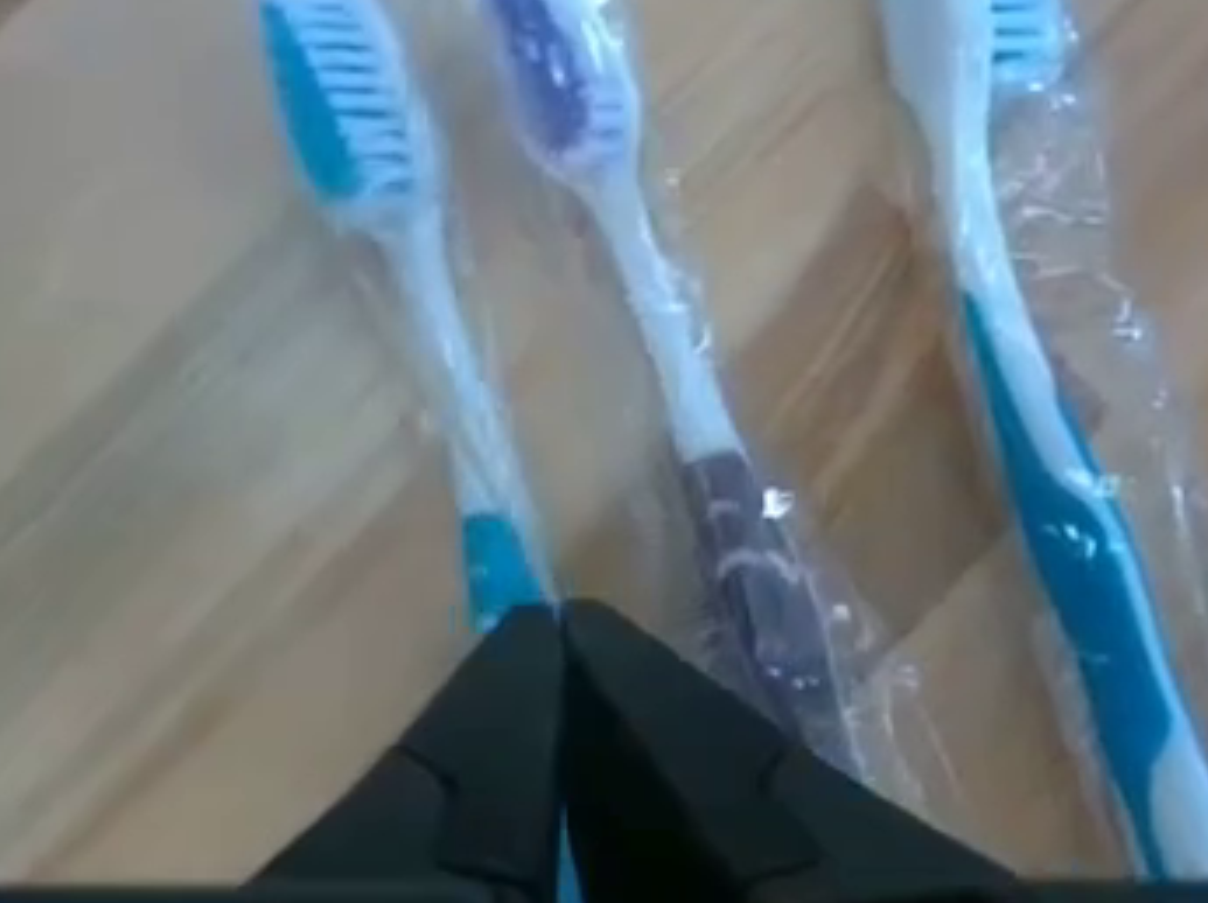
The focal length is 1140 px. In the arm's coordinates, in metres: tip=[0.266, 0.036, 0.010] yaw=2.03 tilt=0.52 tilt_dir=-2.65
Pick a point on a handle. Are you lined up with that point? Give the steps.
Handle: pixel (779, 610)
Where the gripper would land: (554, 631)
Error right in the picture ≈ 0.026 m
Error up in the picture ≈ 0.003 m
Picture right, in the arm's axes = (cos(yaw), sin(yaw)) = (cos(2.03), sin(2.03)) = (-0.443, 0.896)
Picture up, in the arm's axes = (-sin(yaw), cos(yaw)) = (-0.896, -0.443)
Move = error right × picture right + error up × picture up = 0.026 × (-0.443, 0.896) + 0.003 × (-0.896, -0.443) = (-0.014, 0.022) m
Goal = tip + move = (0.266, 0.036) + (-0.014, 0.022) = (0.252, 0.058) m
Length of the move = √((-0.014)² + 0.022²) = 0.026 m
Lined up (within 0.02 m)? 0.026 ≥ 0.02, so no
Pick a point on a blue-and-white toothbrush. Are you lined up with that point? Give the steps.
Blue-and-white toothbrush: pixel (358, 120)
Where the gripper would land: (554, 631)
Error right in the picture ≈ -0.021 m
Error up in the picture ≈ 0.054 m
Picture right, in the arm's axes = (cos(yaw), sin(yaw)) = (cos(2.03), sin(2.03)) = (-0.443, 0.896)
Picture up, in the arm's axes = (-sin(yaw), cos(yaw)) = (-0.896, -0.443)
Move = error right × picture right + error up × picture up = -0.021 × (-0.443, 0.896) + 0.054 × (-0.896, -0.443) = (-0.039, -0.043) m
Goal = tip + move = (0.266, 0.036) + (-0.039, -0.043) = (0.227, -0.007) m
Length of the move = √((-0.039)² + (-0.043)²) = 0.058 m
Lined up (within 0.02 m)? 0.058 ≥ 0.02, so no
